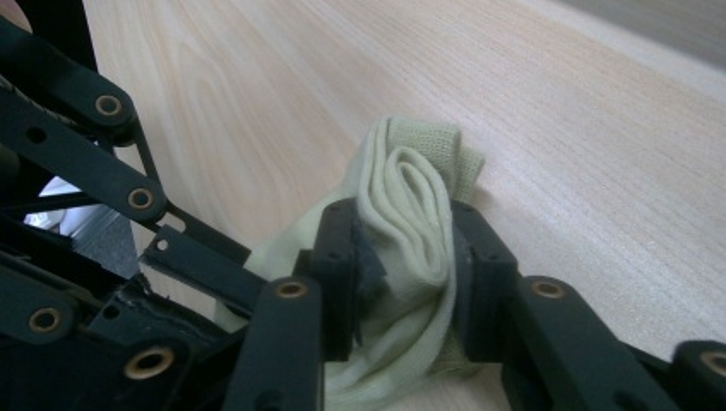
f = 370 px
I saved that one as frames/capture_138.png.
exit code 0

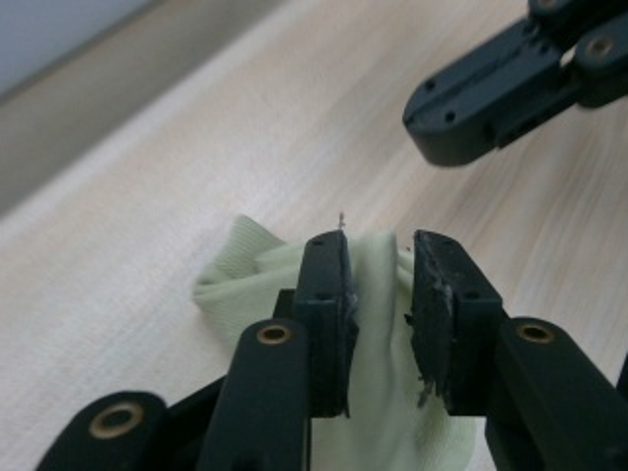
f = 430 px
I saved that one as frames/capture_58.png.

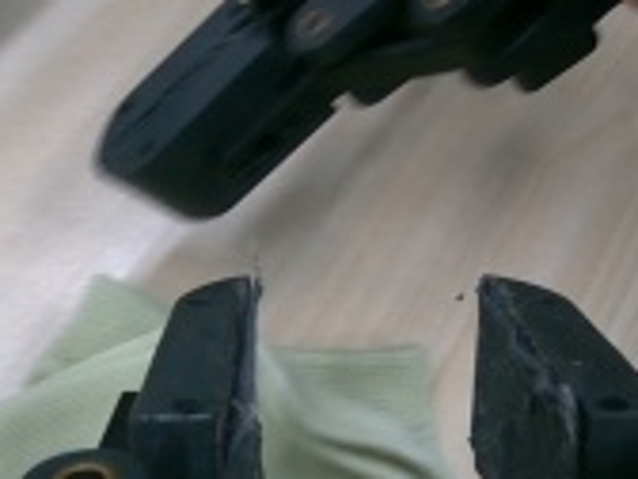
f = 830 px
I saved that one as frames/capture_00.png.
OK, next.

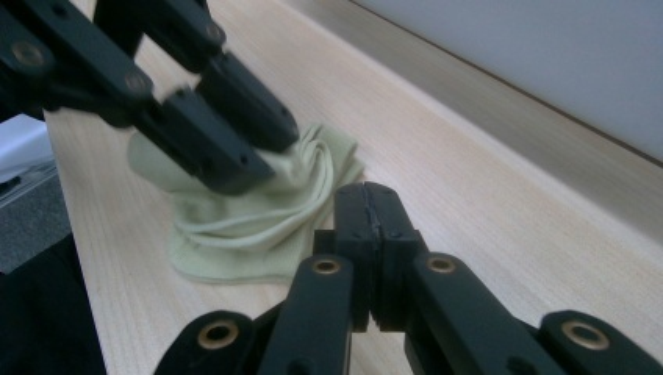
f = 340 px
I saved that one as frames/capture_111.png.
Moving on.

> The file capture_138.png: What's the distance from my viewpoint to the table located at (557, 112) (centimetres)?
11.9
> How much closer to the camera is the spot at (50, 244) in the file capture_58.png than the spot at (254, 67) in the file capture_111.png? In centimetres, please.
9.0
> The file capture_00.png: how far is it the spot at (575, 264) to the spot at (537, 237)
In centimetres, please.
1.1
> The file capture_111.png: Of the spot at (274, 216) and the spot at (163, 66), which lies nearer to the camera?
spot at (274, 216)
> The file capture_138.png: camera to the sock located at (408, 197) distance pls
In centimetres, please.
8.6
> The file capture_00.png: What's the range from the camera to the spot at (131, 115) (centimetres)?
16.3
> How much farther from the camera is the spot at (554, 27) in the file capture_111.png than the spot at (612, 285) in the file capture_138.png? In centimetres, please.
5.0
